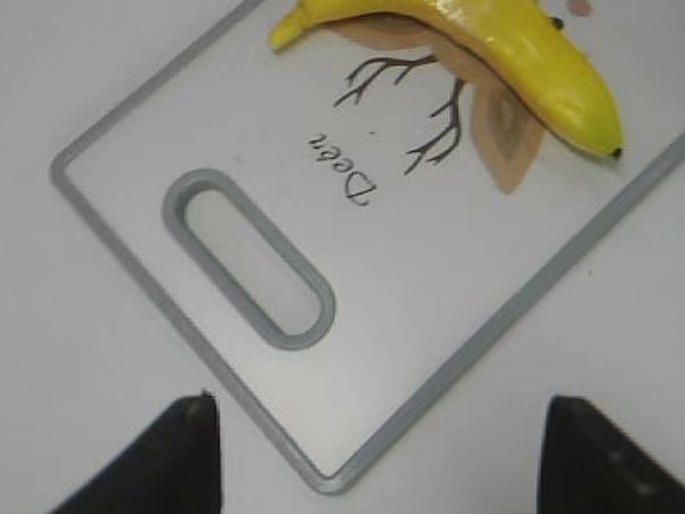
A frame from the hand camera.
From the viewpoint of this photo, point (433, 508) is 368 mm away.
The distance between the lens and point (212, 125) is 431 mm.
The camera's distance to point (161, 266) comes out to 412 mm.
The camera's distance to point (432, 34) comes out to 430 mm.
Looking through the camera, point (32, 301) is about 419 mm away.
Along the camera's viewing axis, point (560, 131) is 386 mm out.
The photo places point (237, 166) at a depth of 422 mm.
